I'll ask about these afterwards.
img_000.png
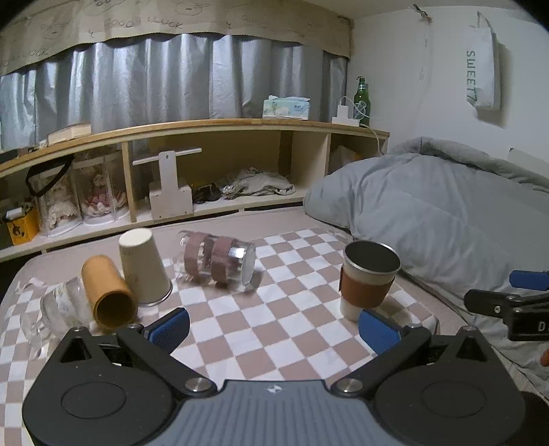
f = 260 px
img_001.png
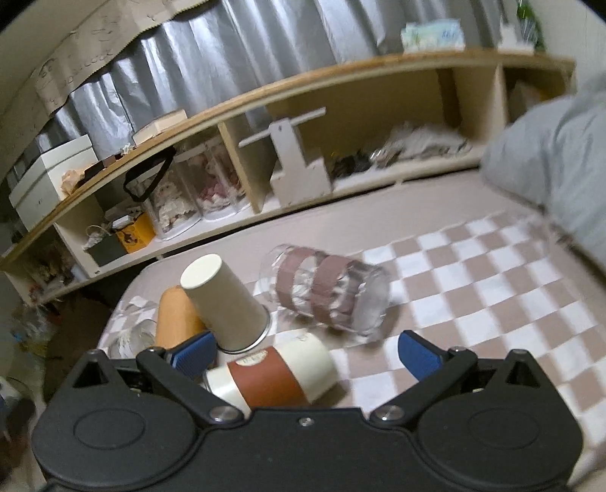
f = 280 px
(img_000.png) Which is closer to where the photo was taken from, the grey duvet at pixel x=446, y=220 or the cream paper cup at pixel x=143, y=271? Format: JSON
{"estimate": "cream paper cup"}
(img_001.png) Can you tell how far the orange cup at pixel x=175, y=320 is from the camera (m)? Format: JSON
{"estimate_m": 0.289}
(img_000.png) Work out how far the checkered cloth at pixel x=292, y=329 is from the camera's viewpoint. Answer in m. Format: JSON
{"estimate_m": 0.330}
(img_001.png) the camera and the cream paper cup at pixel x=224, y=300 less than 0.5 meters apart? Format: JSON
{"estimate": true}
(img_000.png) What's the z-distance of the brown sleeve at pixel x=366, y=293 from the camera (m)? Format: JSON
{"estimate_m": 0.306}
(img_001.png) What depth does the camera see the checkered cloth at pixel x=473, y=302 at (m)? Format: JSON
{"estimate_m": 0.256}
